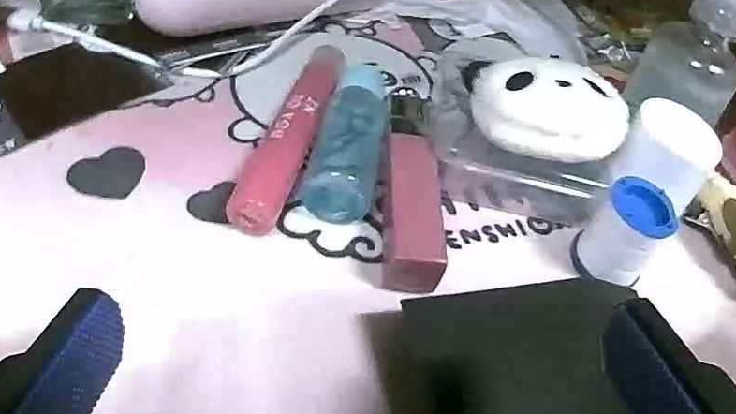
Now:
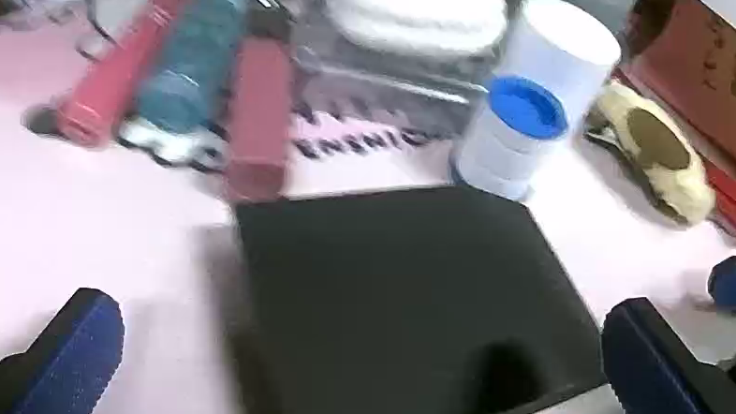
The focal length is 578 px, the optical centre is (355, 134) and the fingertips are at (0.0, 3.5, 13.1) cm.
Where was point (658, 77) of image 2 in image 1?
out of view
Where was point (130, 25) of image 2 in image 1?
[280, 113]
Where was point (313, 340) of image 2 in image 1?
out of view
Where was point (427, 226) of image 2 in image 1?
[563, 317]
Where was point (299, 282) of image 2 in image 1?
[465, 369]
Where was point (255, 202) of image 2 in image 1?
[419, 296]
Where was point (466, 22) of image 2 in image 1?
[597, 132]
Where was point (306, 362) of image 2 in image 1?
out of view
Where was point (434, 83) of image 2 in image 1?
[562, 181]
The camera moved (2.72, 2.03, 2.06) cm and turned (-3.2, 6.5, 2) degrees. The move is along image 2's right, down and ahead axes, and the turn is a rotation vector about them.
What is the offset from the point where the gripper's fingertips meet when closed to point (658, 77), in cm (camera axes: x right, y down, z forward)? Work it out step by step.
Match in image 1: out of view, so can't triangulate
Depth ≈ 28.4 cm
Right of the camera ≈ 16.6 cm
Down from the camera ≈ -3.1 cm
From the fingertips = (right, down, depth) - fingertips = (16.6, -3.1, 28.4) - (0.0, 3.5, 13.1) = (16.6, -6.6, 15.3) cm
Between the fingers? no
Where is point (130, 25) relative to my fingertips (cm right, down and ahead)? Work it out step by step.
Match in image 1: (280, 113)
Lens distortion: too large to triangulate
Depth ≈ 18.7 cm
Right of the camera ≈ -7.8 cm
Down from the camera ≈ -3.8 cm
From the fingertips = (right, down, depth) - fingertips = (-7.8, -3.8, 18.7) - (0.0, 3.5, 13.1) = (-7.8, -7.3, 5.6) cm
Between the fingers? no
